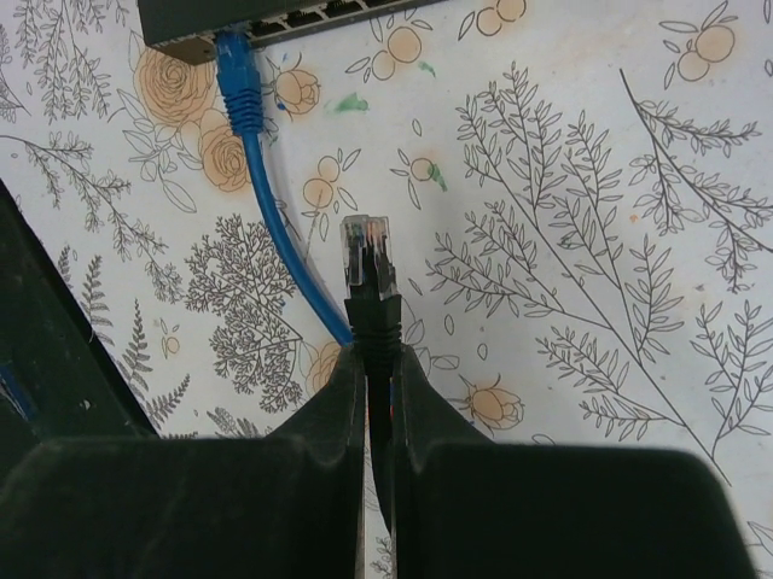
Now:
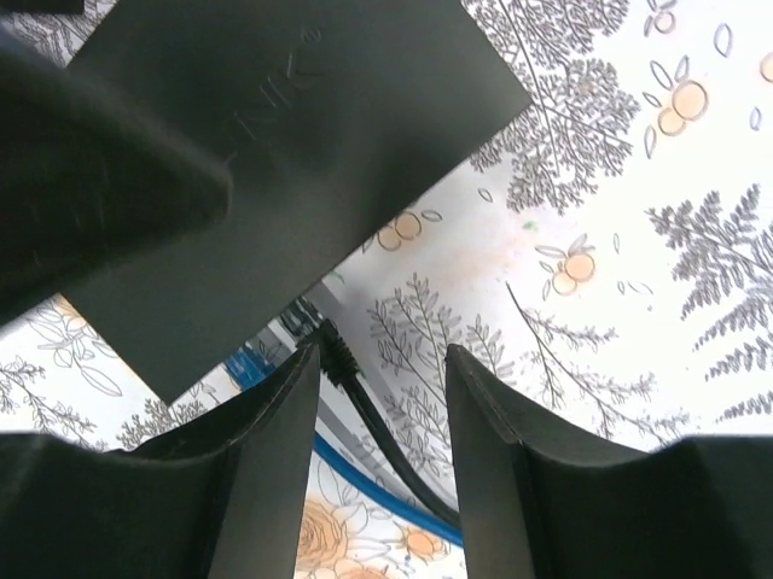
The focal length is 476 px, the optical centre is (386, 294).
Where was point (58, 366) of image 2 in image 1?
[144, 180]
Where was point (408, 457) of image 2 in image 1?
[485, 291]
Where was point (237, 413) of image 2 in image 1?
on the gripper
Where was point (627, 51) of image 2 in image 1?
out of view
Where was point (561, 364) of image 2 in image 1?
[680, 172]
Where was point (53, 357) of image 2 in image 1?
[140, 170]
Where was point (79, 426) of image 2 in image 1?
[152, 247]
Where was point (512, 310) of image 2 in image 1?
[625, 103]
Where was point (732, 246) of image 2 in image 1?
out of view
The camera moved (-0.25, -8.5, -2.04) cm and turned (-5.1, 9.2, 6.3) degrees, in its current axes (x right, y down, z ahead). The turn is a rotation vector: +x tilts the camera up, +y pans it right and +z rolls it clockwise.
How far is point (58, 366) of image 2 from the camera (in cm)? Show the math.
Same point in image 1: (144, 180)
Lens distortion: small
Without the rotation = (144, 180) rotated by (5.1, -9.2, -6.3) degrees = (15, 155)
Parallax in y = 155 − 366 = -211 px
Pixels from centre = 155 − 294 = -139 px
Depth = (focal length × move down − pixels from centre × move ahead) / parallax = (476 × (-8.5) − (-139) × (-2.04)) / (-211) = (-4046 − 283.56) / (-211) = -4329.56 / (-211) = 20.5 cm
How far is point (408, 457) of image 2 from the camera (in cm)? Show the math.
Same point in image 1: (485, 291)
Lens distortion: small
Without the rotation = (485, 291) rotated by (5.1, -9.2, -6.3) degrees = (404, 242)
Parallax in y = 242 − 457 = -215 px
Pixels from centre = 242 − 294 = -52 px
Depth = (focal length × move down − pixels from centre × move ahead) / parallax = (476 × (-8.5) − (-52) × (-2.04)) / (-215) = (-4046 − 106.08) / (-215) = -4152.08 / (-215) = 19.3 cm
